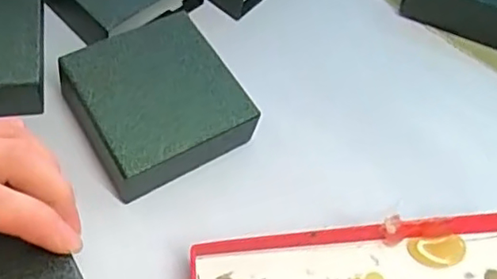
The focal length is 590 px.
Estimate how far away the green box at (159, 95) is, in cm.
36.3
